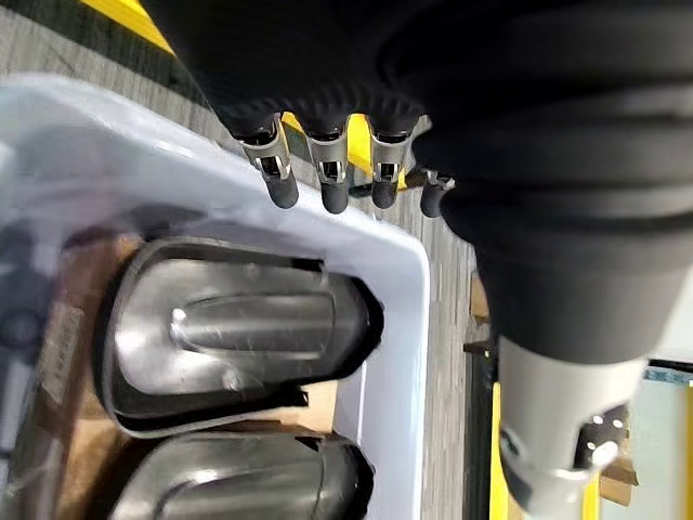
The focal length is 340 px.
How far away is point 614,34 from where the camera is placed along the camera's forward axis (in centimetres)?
4.0

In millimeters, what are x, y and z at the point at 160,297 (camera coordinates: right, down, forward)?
(-183, 17, 323)

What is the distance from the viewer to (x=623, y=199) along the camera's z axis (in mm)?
46

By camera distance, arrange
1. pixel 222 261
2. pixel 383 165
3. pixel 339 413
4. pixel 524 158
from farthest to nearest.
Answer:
pixel 339 413 > pixel 222 261 > pixel 383 165 > pixel 524 158

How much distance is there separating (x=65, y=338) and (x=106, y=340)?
0.452 feet

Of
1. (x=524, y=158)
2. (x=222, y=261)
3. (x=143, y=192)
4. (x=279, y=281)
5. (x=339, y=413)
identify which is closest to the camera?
(x=524, y=158)

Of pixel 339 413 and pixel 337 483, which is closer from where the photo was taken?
pixel 337 483

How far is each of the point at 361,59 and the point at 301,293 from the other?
1.309ft

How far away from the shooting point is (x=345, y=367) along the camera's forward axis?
498 millimetres

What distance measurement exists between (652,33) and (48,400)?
47.2cm

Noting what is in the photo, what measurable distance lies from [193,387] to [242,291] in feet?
0.364

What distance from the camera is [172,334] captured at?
32.9 centimetres

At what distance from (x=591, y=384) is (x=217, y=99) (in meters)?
0.101

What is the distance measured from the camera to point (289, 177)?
0.528 ft

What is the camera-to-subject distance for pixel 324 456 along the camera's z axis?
0.435 meters

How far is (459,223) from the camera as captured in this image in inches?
2.51

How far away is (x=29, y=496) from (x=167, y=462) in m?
0.124

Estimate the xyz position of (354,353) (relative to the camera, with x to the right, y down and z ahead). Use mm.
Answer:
(1, 113, 515)

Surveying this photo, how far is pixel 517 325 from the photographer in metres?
0.062

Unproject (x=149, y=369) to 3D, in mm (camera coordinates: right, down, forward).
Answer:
(-185, 82, 309)

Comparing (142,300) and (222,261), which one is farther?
(222,261)

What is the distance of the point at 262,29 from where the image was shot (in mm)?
63

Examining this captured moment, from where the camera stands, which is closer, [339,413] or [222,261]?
[222,261]
